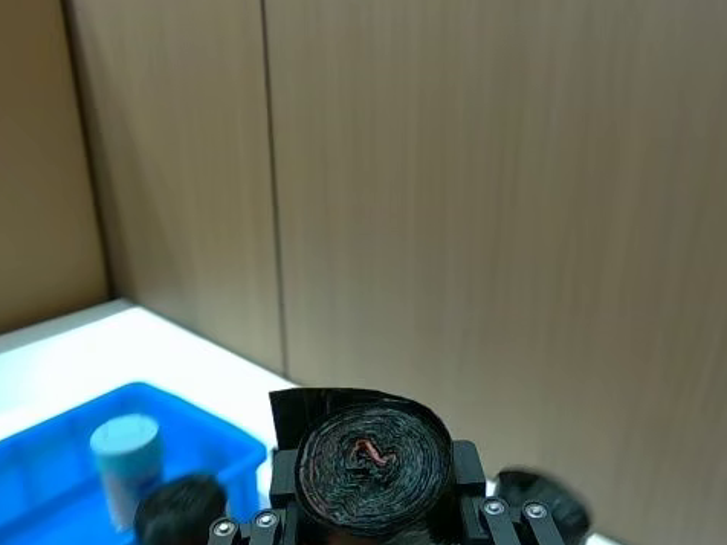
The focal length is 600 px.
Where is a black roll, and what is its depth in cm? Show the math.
Pixel: (373, 477)
Opposite edges: (299, 502), (452, 487)
Span in pixels = √((452 − 299)² + (502 − 487)²) = 154 px
Actual span ≈ 3.6 cm
Depth = focal length × actual span / span in pixels = 600 × 3.6 / 154 = 14.0 cm
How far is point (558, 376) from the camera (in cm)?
45.6
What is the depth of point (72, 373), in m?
0.72
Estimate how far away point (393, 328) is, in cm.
56.1
